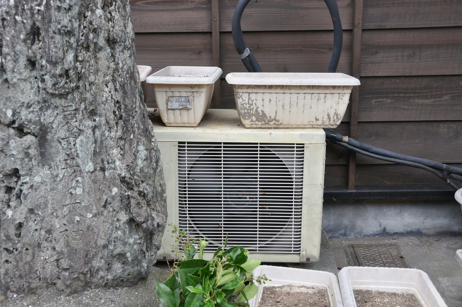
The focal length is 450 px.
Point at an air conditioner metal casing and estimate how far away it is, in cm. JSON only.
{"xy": [239, 134], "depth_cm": 177.9}
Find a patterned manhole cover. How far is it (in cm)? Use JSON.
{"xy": [379, 255], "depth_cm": 224.9}
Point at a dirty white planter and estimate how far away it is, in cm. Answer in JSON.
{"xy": [291, 98], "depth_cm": 178.3}
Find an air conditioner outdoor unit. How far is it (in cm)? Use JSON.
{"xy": [244, 185], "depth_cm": 182.6}
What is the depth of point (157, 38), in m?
2.28
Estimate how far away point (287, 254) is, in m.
1.91
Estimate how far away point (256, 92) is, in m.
1.78
